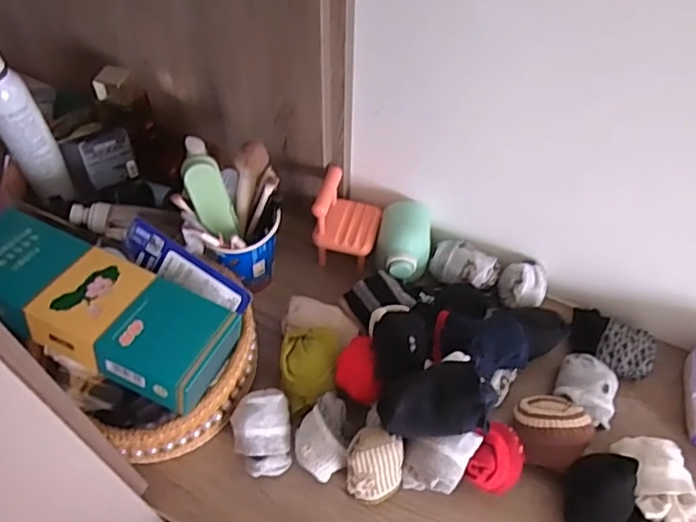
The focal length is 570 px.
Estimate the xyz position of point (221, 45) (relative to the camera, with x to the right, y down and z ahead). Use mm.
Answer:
(-136, -231, 617)

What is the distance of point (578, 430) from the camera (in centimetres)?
55.7

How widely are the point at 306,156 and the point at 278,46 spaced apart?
0.13 metres

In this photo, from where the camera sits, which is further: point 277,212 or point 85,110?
point 85,110

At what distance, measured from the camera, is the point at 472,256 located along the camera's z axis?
673 mm

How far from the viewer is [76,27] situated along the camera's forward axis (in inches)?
26.53

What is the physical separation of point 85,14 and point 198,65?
0.14 meters

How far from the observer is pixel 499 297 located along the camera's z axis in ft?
2.26

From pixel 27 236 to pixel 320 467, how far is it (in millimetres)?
362

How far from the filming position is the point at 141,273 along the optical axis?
1.876 ft

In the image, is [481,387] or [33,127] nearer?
[481,387]

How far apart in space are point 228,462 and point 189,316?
0.521ft

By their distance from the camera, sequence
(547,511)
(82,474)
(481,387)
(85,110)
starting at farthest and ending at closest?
(85,110)
(547,511)
(481,387)
(82,474)

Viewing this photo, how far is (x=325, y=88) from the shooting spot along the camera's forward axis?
596 mm

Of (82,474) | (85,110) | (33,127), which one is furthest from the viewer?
(85,110)

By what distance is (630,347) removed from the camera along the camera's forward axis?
61.3cm

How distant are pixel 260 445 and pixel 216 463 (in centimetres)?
5.9

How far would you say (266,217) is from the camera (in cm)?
62.9

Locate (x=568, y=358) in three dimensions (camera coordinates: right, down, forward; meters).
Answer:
(0.243, 0.107, 0.629)

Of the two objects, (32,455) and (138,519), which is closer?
(32,455)

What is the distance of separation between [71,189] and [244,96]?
260 millimetres

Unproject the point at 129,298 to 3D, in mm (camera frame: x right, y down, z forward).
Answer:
(-209, 36, 549)

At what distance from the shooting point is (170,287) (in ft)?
1.82
